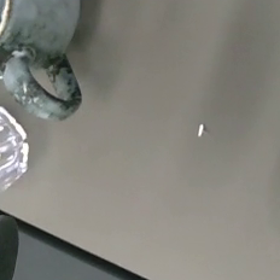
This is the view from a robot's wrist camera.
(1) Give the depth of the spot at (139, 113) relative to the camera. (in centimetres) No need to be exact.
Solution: Roughly 32 cm
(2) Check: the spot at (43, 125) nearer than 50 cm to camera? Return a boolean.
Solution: True
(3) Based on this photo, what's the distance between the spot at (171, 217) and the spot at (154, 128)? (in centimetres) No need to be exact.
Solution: Roughly 6 cm
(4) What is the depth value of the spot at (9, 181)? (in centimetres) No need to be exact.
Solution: Roughly 34 cm
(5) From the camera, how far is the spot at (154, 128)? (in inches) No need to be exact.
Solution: Roughly 13 in
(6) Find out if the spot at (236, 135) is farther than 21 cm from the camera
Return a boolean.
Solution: True
